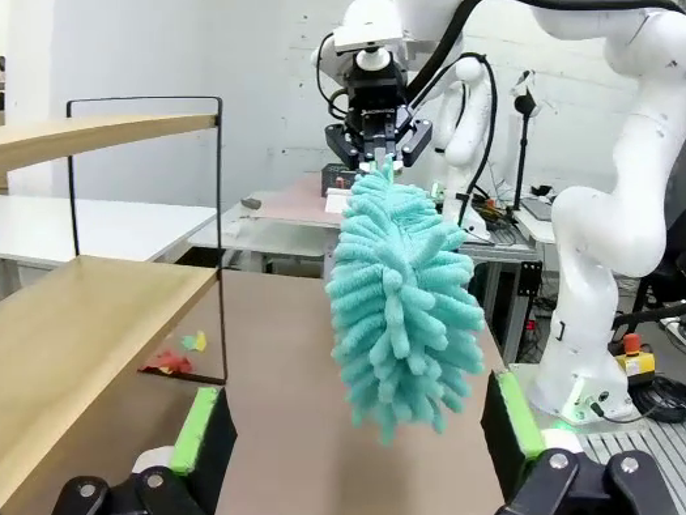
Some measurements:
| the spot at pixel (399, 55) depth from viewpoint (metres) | 0.516 |
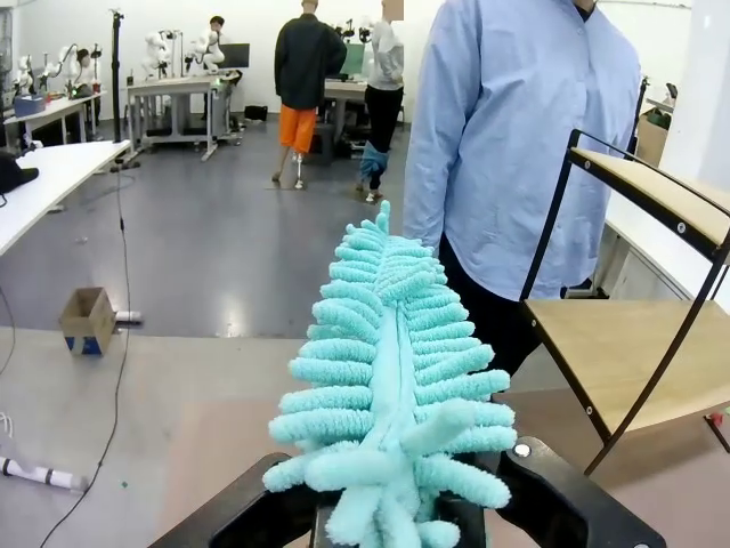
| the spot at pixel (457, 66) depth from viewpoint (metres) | 0.588 |
